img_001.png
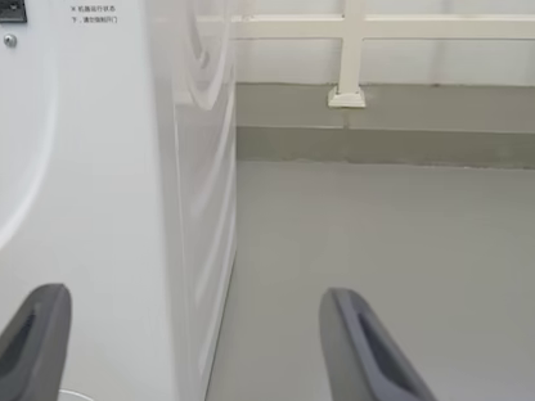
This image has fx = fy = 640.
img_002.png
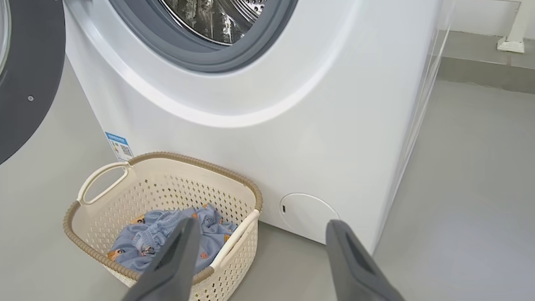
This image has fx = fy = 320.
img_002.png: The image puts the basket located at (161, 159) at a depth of five hundred seventy millimetres.
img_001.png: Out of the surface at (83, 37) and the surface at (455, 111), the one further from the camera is the surface at (455, 111).
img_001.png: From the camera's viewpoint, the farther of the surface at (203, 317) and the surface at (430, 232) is the surface at (430, 232).
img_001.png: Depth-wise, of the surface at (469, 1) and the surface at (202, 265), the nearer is the surface at (202, 265).
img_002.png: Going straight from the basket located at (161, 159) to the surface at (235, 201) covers one hundred fifty-eight millimetres.
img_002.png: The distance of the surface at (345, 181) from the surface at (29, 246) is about five hundred ninety-eight millimetres.
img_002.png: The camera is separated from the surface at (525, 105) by eight hundred sixty millimetres.
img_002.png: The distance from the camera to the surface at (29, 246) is five hundred eighty-one millimetres.
